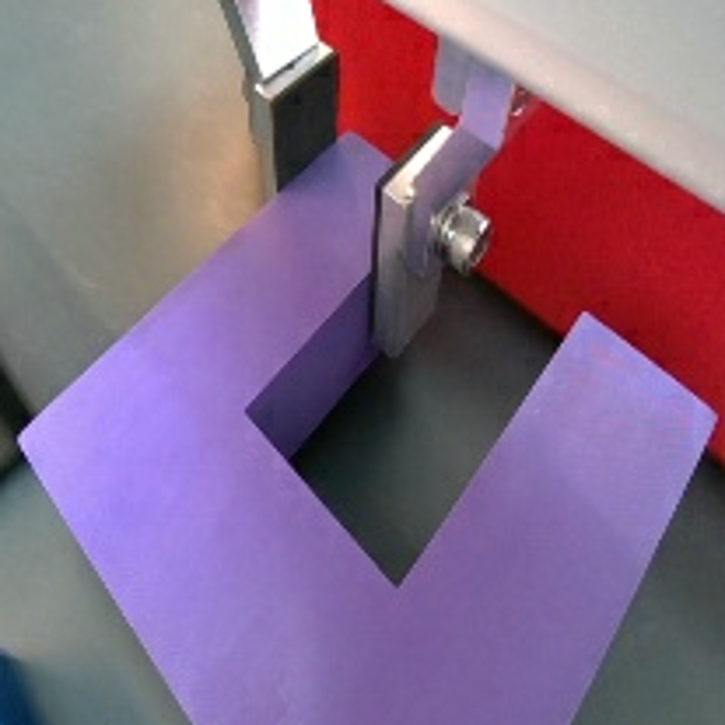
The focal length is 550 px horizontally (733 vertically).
**For this photo, is pixel [635, 103] or pixel [593, 590] closer to the camera? Format: JSON**
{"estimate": "pixel [635, 103]"}

**Judge whether pixel [253, 457] lies more than 0.22 m away from the camera. Format: JSON**
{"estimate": false}

**Is pixel [551, 250] or pixel [572, 614] the nearer one? Format: JSON**
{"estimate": "pixel [572, 614]"}

**Is the distance from the camera to pixel [281, 26] greater than the distance to pixel [534, 341]? Format: JSON**
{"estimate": false}

**how far between pixel [635, 103] and pixel [593, 590]
Measure in m. Format: JSON**
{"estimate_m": 0.068}

